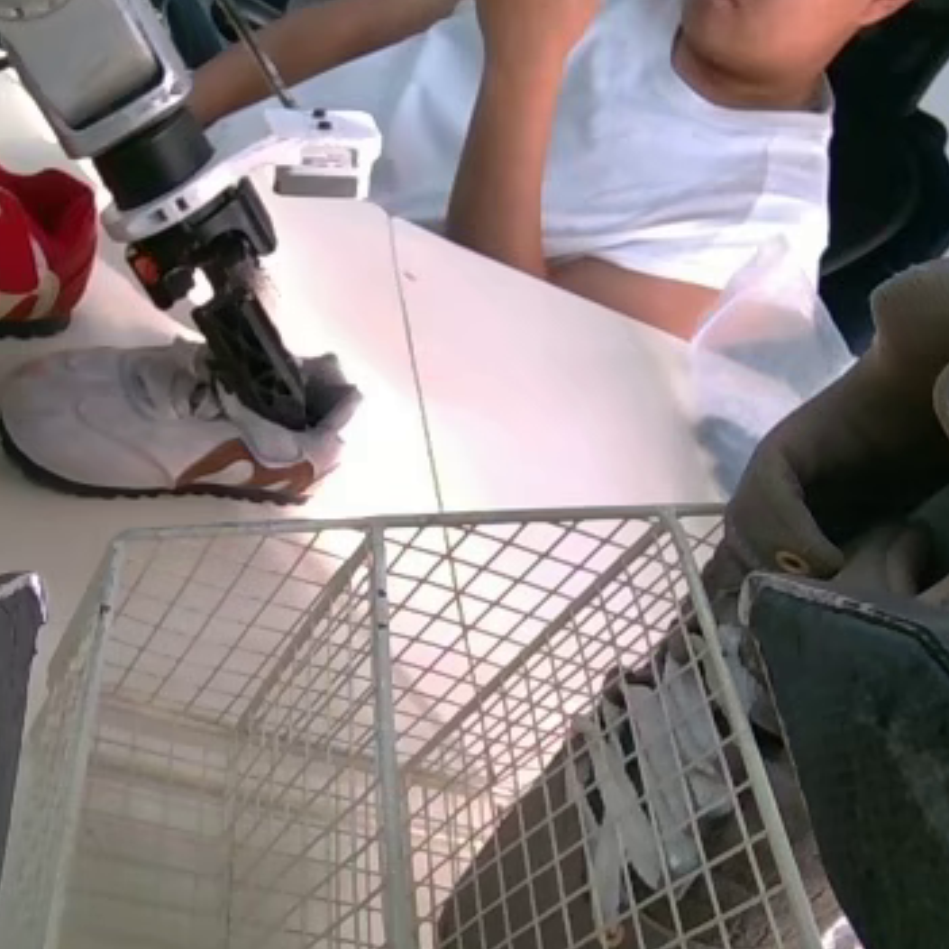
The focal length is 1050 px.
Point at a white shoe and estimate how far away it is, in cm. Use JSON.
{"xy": [98, 423], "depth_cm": 41.7}
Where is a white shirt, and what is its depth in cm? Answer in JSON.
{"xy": [669, 185], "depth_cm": 89.1}
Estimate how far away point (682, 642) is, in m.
0.272
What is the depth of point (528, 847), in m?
0.311
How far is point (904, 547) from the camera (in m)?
0.225
